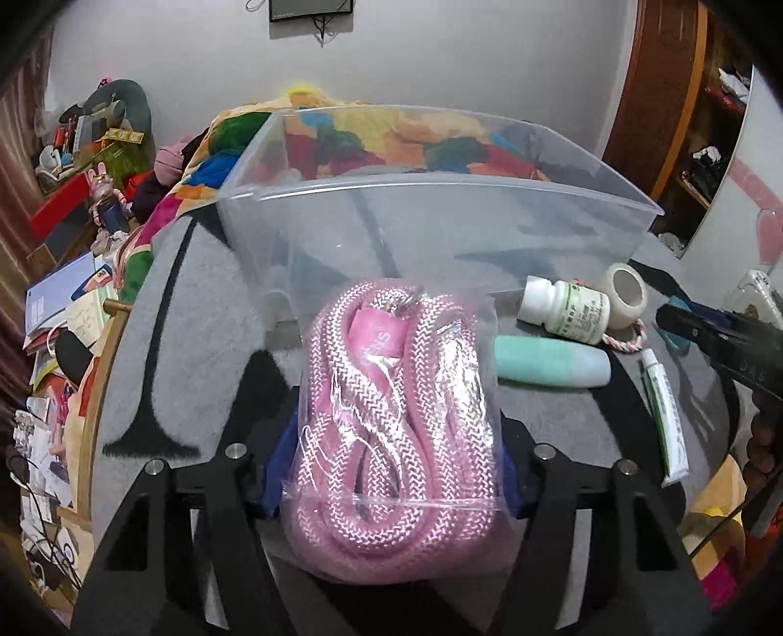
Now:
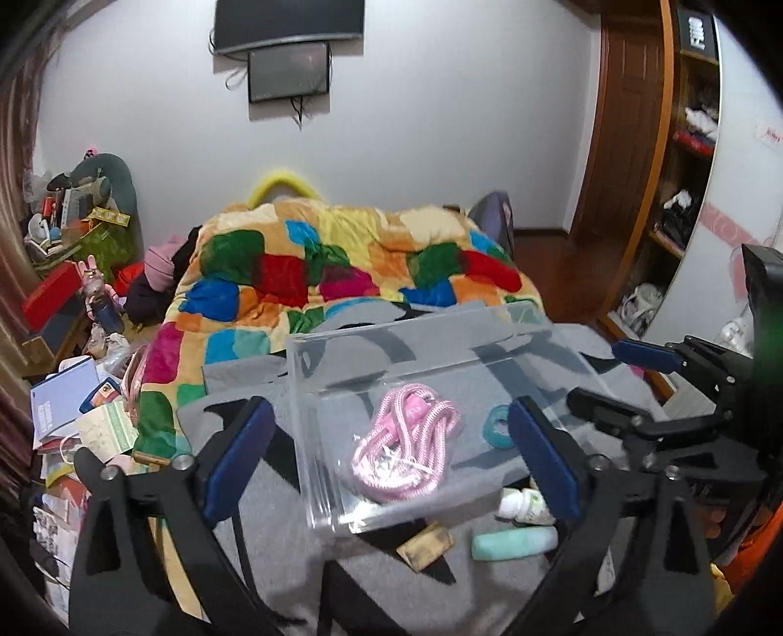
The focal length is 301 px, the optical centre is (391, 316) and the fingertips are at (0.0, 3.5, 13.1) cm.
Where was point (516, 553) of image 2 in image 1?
[553, 375]
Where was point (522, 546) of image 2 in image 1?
[562, 364]
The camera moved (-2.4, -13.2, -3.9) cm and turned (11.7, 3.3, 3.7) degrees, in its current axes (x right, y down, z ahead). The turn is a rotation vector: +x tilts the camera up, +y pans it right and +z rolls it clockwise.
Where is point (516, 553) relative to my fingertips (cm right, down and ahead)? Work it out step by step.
In image 1: (553, 375)
Lens distortion: too large to triangulate
Estimated depth: about 15.9 cm
Right of the camera: about 9.4 cm
Down from the camera: about 17.9 cm
From the fingertips = (right, down, depth) - fingertips = (9.4, 17.9, 15.9) - (0.0, 3.5, 13.1) = (9.4, 14.4, 2.8) cm
If I closed now, would that point be between the fingertips? no
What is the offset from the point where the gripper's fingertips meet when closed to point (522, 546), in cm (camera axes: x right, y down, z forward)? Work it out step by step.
In image 1: (562, 364)
Lens distortion: too large to triangulate
Estimated depth: about 16.2 cm
Right of the camera: about 10.0 cm
Down from the camera: about 17.5 cm
From the fingertips = (right, down, depth) - fingertips = (10.0, 17.5, 16.2) - (0.0, 3.5, 13.1) = (10.0, 14.0, 3.1) cm
If I closed now, would that point be between the fingertips? no
